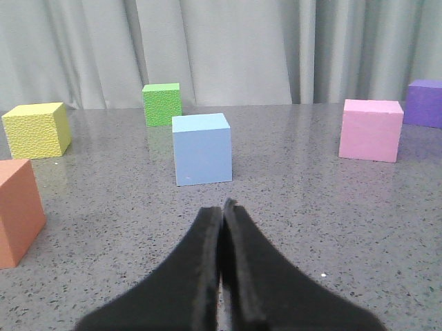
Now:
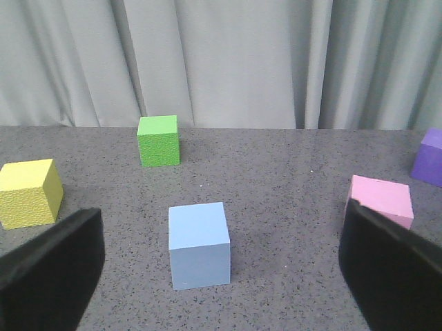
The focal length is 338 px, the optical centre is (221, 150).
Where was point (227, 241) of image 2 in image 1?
[227, 127]
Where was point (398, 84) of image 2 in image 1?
[383, 56]
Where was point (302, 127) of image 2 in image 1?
[298, 102]
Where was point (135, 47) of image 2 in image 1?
[141, 25]
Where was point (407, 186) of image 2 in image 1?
[396, 101]
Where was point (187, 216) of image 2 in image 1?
[189, 119]
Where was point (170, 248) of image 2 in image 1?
[174, 131]
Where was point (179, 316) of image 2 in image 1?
[183, 199]
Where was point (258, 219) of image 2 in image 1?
[258, 149]
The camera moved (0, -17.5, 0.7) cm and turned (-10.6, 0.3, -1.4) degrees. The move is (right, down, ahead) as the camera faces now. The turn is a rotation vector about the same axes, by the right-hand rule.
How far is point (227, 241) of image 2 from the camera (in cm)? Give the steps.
Same point in image 1: (227, 127)
Lens distortion: small
With the camera's turn undone = (227, 127) rotated by (10.6, -0.3, 1.4) degrees = (227, 63)
Parallax in y = 63 - 241 = -178 px
Pixels from centre = 63 - 150 = -87 px
Depth = (focal length * move down - pixels from centre * move ahead) / parallax = (338 * (-17.5) - (-87) * 0.7) / (-178) = (-5915 - (-60.9)) / (-178) = -5854.1 / (-178) = 32.9 cm
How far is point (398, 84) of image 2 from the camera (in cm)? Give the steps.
Same point in image 1: (383, 56)
Lens distortion: small
With the camera's turn undone = (383, 56) rotated by (10.6, -0.3, 1.4) degrees = (396, -11)
Parallax in y = -11 - 84 = -95 px
Pixels from centre = -11 - 150 = -161 px
Depth = (focal length * move down - pixels from centre * move ahead) / parallax = (338 * (-17.5) - (-161) * 0.7) / (-95) = (-5915 - (-112.7)) / (-95) = -5802.3 / (-95) = 61.1 cm
